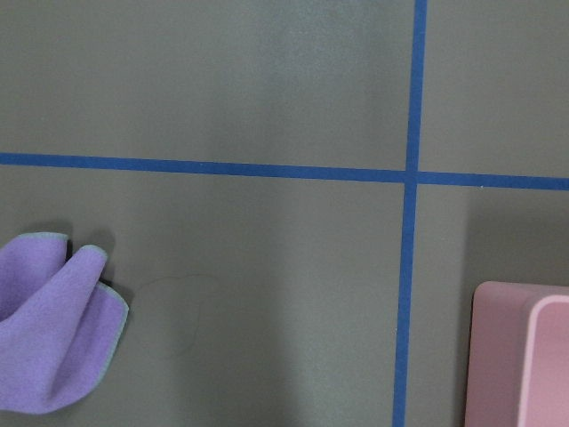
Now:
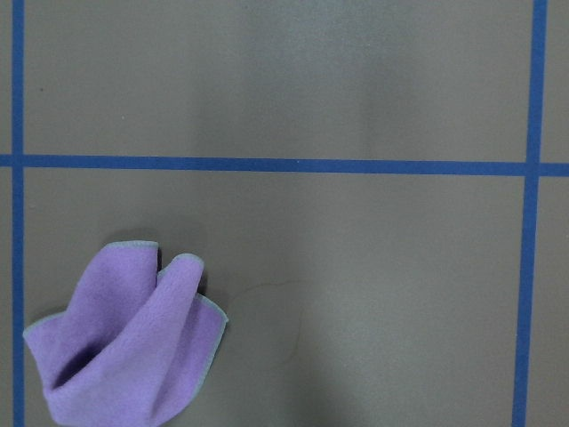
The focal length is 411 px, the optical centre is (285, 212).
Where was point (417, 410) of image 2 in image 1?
[305, 400]
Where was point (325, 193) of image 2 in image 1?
[226, 194]
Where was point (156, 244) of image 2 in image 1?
[66, 236]
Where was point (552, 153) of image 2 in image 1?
[429, 162]
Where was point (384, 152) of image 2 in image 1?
[279, 158]
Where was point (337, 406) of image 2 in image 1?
[231, 395]
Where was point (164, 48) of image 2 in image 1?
[84, 57]
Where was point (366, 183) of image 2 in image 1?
[263, 186]
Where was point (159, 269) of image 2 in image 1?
[67, 259]
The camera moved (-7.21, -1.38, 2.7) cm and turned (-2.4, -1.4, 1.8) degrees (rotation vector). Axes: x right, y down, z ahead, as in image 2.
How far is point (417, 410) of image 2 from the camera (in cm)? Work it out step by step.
Match in image 1: (305, 400)
Lens distortion: small
Without the rotation = (305, 400) rotated by (2.4, 1.4, -1.8) degrees = (320, 379)
Shift in x = 320 - 417 = -97 px
Pixels from centre = 320 - 285 = 35 px
Depth = (focal length * move right - pixels from centre * move ahead) / shift = (411 * (-7.21) - 35 * 2.7) / (-97) = (-2963.31 - 94.5) / (-97) = -3057.81 / (-97) = 31.5 cm
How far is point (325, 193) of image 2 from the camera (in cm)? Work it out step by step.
Match in image 1: (226, 194)
Lens distortion: small
Without the rotation = (226, 194) rotated by (2.4, 1.4, -1.8) degrees = (235, 179)
Shift in x = 235 - 325 = -90 px
Pixels from centre = 235 - 285 = -50 px
Depth = (focal length * move right - pixels from centre * move ahead) / shift = (411 * (-7.21) - (-50) * 2.7) / (-90) = (-2963.31 - (-135)) / (-90) = -2828.31 / (-90) = 31.4 cm
